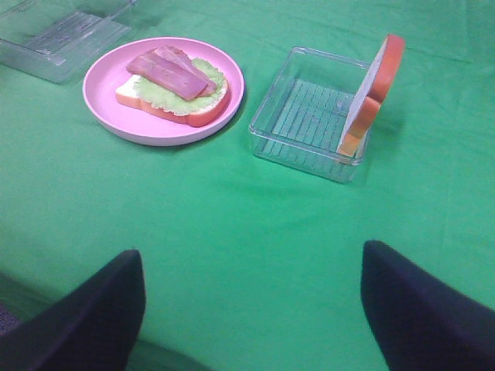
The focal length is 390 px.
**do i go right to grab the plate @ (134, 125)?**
nope

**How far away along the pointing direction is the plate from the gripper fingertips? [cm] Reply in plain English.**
Along the tool axis, the plate sits beyond the tool tip by 38 centimetres.

